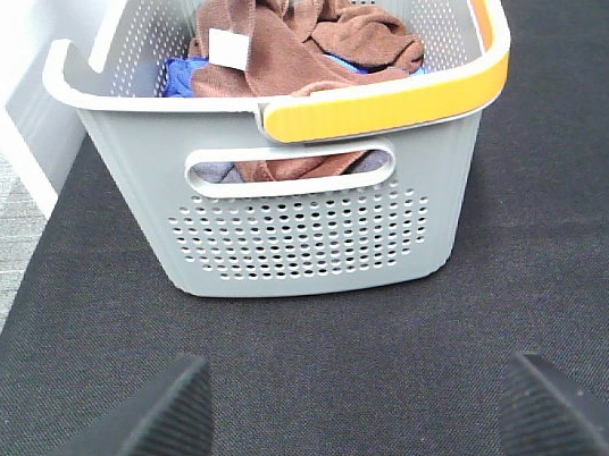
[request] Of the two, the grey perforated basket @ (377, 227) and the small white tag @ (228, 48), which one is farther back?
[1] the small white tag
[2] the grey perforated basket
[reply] 1
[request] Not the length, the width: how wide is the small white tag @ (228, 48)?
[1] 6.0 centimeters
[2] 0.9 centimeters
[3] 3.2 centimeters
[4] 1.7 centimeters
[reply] 3
